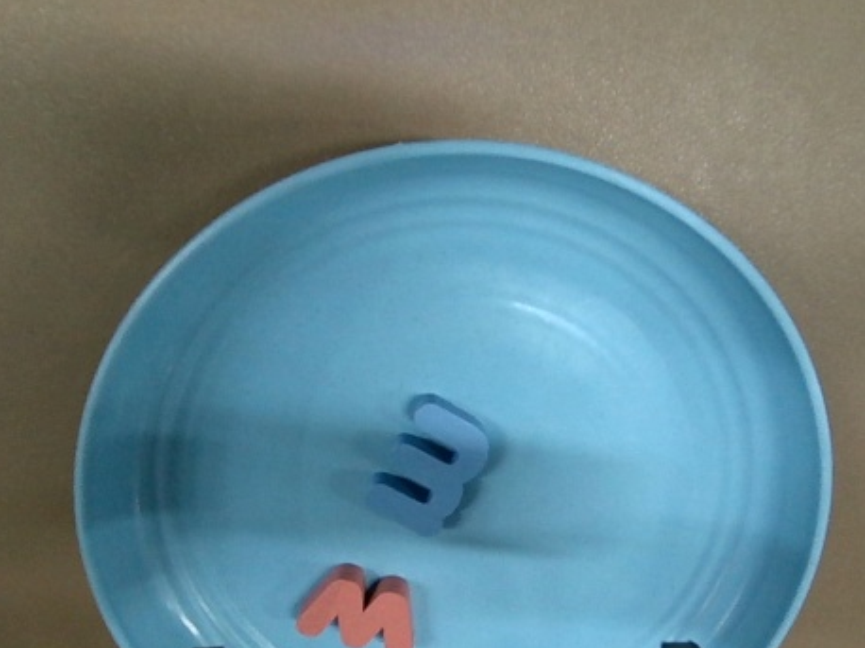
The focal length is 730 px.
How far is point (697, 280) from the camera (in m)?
0.188
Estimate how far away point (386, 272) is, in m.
0.190
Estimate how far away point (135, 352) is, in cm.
17.3
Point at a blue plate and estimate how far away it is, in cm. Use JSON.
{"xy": [718, 384], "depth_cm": 20.3}
